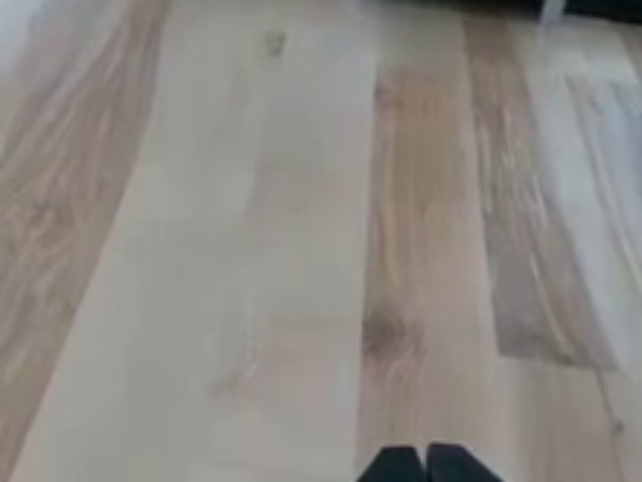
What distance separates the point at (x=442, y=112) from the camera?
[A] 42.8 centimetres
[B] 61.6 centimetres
[A]
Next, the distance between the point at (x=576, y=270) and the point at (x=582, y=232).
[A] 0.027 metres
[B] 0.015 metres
[A]
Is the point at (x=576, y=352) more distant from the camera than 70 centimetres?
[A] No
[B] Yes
[A]
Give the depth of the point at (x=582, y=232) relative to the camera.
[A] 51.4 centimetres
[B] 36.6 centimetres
[B]
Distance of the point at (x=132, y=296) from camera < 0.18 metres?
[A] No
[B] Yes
[A]
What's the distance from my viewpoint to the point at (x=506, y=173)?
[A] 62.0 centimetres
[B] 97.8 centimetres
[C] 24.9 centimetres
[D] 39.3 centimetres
[D]
